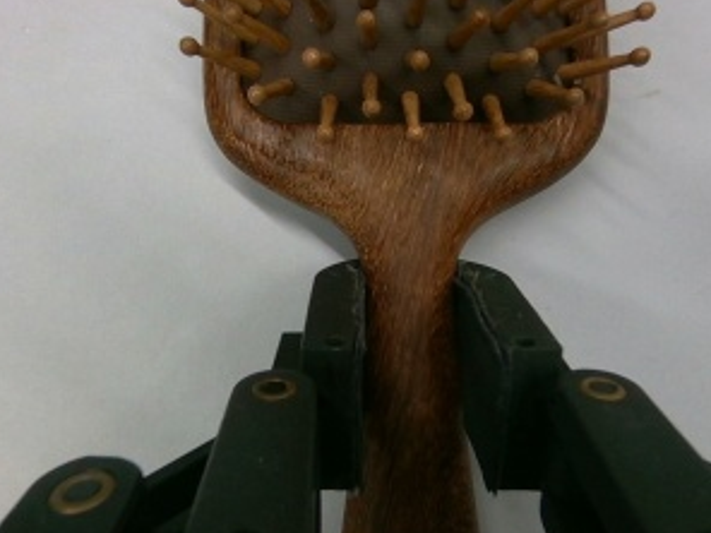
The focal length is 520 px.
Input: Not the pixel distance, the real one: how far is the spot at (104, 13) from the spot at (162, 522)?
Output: 11.8cm
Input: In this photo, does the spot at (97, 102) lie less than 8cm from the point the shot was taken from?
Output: no
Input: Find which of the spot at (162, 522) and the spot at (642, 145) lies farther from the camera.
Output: the spot at (642, 145)
